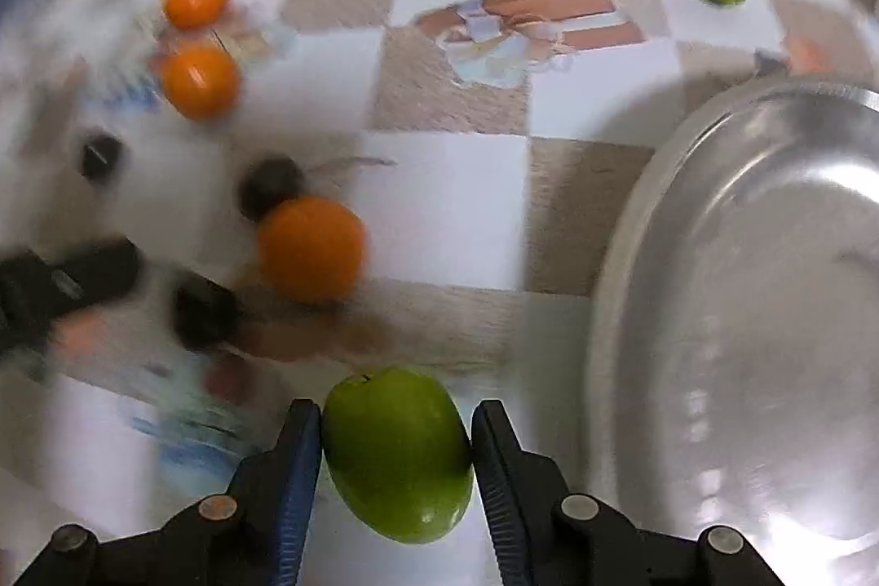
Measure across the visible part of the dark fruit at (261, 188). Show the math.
Actual size ≈ 2.8 cm
Edge pixels: (237, 205), (298, 165)
Apparent size = √((298 − 237)² + (205 − 165)²) = 73 px
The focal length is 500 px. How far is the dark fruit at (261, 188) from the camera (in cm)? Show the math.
Depth = focal length × actual size / apparent size = 500 × 2.8 / 73 = 19.2 cm
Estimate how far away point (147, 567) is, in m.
0.064
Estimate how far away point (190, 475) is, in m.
0.172
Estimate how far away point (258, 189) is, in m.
0.182
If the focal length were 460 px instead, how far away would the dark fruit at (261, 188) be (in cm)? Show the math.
Depth = focal length × actual size / apparent size = 460 × 2.8 / 73 = 17.6 cm
